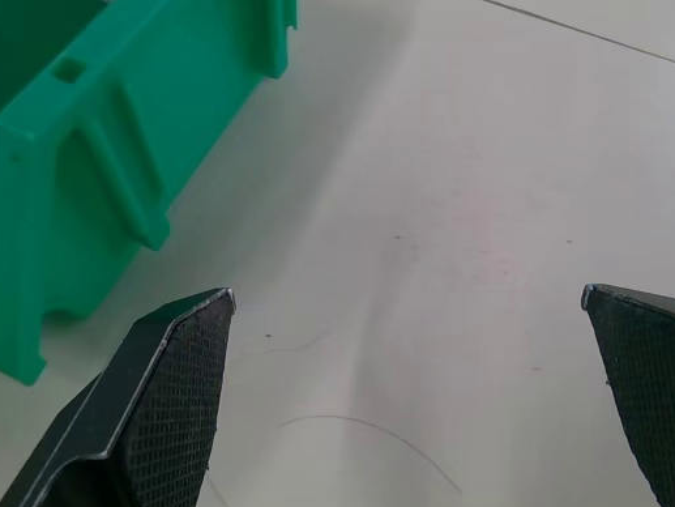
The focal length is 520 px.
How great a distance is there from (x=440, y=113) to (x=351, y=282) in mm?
86

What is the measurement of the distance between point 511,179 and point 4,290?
0.167 meters

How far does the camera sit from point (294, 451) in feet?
0.455

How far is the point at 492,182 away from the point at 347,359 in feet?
0.293

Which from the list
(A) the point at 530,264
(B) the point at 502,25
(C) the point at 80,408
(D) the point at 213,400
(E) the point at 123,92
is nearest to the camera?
(C) the point at 80,408

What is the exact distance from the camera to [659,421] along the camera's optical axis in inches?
3.05

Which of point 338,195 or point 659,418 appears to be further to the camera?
point 338,195

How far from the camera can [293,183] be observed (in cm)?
18.5

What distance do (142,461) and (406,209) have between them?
139mm

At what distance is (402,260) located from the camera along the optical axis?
0.174 metres

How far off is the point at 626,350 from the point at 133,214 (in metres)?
0.128

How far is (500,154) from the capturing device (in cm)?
20.1

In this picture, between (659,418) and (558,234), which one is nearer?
(659,418)

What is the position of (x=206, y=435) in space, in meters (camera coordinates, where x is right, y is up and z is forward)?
(-0.021, -0.030, 0.082)

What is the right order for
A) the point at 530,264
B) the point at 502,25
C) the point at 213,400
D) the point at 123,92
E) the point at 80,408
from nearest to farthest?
1. the point at 80,408
2. the point at 213,400
3. the point at 123,92
4. the point at 530,264
5. the point at 502,25

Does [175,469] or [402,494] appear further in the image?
[402,494]

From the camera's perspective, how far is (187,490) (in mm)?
72

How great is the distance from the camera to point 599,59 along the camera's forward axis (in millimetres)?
234

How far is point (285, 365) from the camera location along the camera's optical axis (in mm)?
151

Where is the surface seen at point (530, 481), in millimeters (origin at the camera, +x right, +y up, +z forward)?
(52, -61, 136)

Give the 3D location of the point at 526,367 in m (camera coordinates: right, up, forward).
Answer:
(0.057, -0.035, 0.155)

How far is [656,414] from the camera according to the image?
78 mm

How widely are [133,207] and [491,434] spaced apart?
0.396 ft
